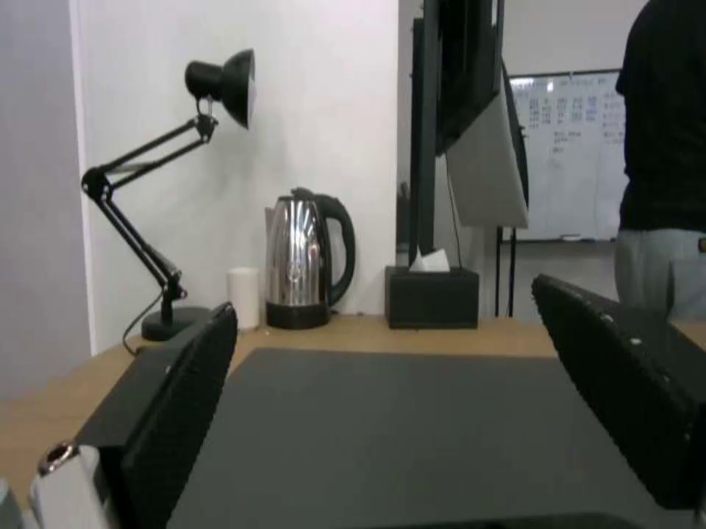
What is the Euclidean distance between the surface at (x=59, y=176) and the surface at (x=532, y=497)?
1.111 metres
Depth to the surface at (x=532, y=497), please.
0.311 metres
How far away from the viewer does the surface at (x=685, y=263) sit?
1.008 metres
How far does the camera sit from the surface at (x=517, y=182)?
1.756 metres
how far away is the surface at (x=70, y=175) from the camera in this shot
0.913 metres
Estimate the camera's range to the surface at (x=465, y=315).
0.797 metres
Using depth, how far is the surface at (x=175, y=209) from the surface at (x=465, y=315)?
0.750 metres
